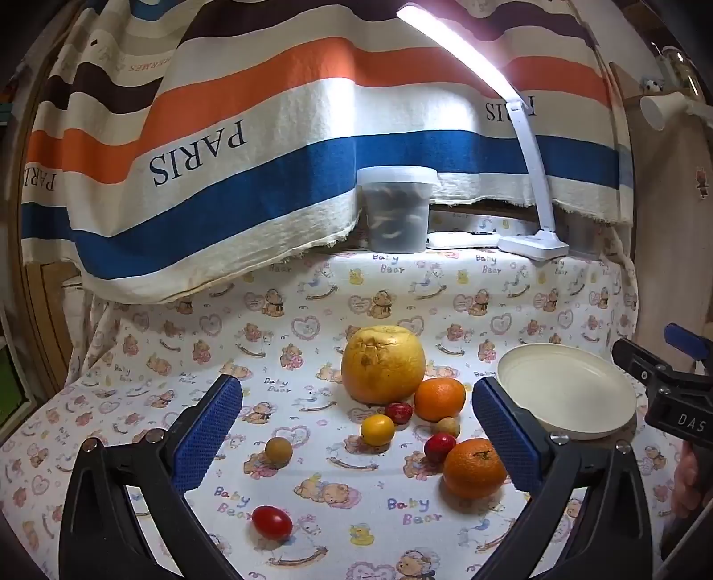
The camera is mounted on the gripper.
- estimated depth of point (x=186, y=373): 0.317 meters.
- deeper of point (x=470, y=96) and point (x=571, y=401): Point (x=470, y=96).
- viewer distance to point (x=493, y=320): 0.341 meters.
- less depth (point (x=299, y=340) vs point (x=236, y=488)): Point (x=236, y=488).
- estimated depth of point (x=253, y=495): 0.157 meters.
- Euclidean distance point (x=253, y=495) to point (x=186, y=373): 0.227 meters.
